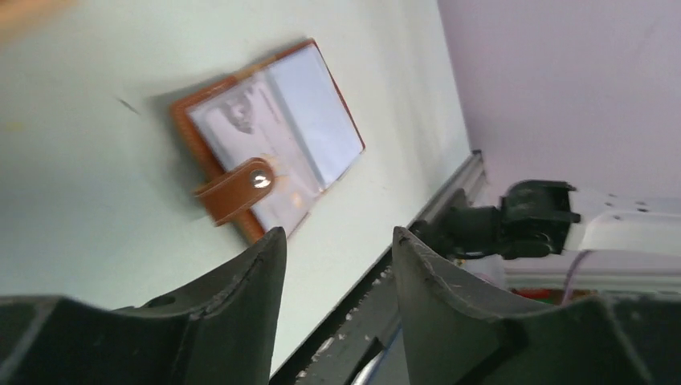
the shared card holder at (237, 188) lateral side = Left.
